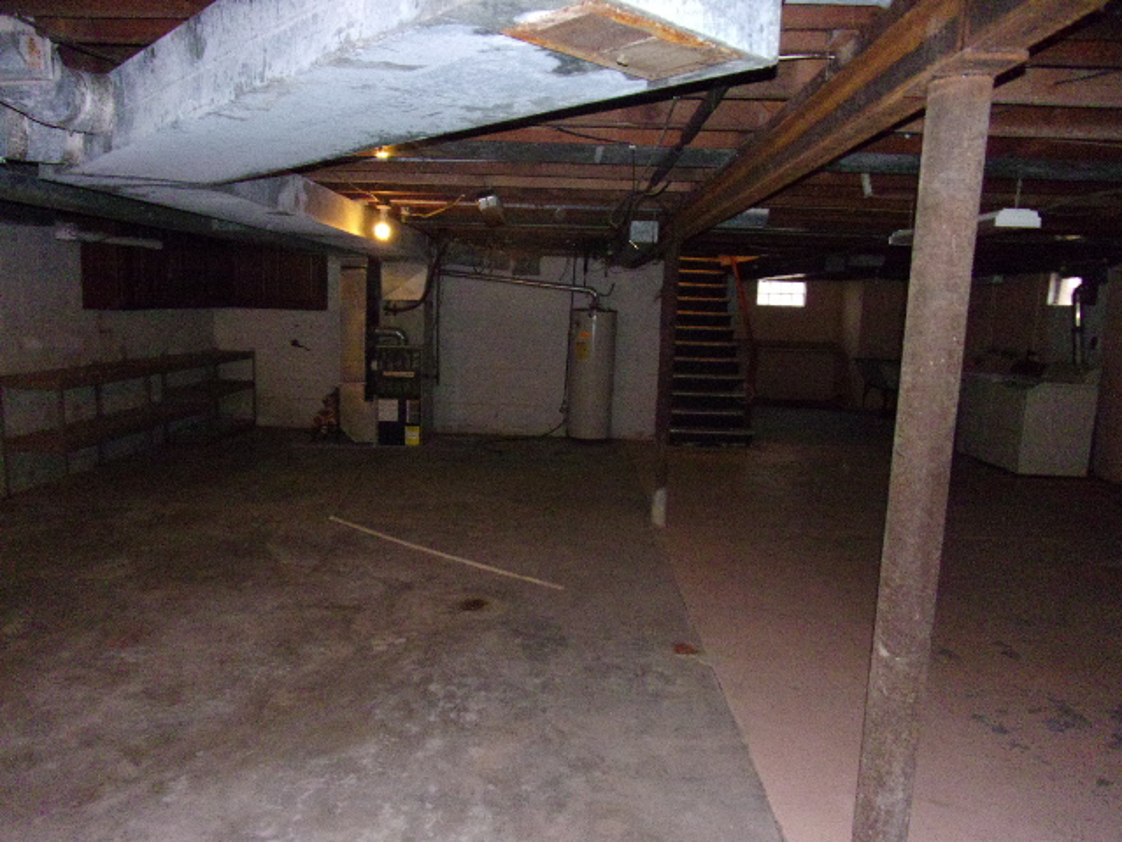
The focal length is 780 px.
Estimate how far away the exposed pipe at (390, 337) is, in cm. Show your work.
Endpoints: (372, 334), (407, 337)
Actual size ≈ 37.3 cm
Apparent size = √((407 - 372)² + (337 - 334)²) = 35 px
Distance = focal length × actual size / apparent size = 780 × 37.3 / 35 = 831.3 cm
